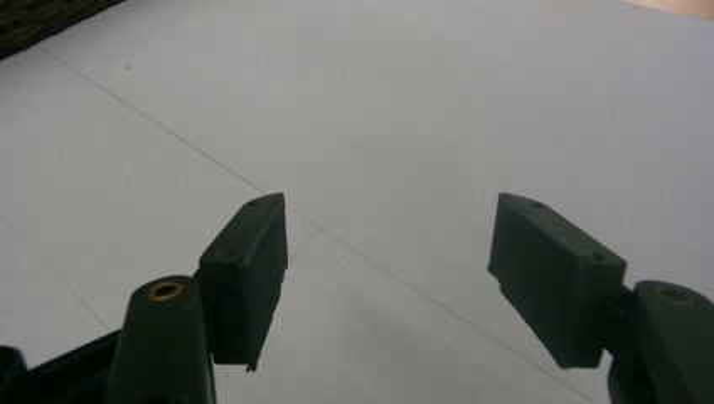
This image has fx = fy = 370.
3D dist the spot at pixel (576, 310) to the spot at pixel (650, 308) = 1.2 cm.
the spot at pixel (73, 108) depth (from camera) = 24.1 cm.
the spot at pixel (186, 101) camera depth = 24.0 cm.
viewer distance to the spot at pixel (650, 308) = 6.1 cm.
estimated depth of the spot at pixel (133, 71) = 26.1 cm.
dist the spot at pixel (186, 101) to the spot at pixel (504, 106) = 20.4 cm.
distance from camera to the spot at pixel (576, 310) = 6.9 cm.
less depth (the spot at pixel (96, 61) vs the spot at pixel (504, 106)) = The spot at pixel (504, 106).
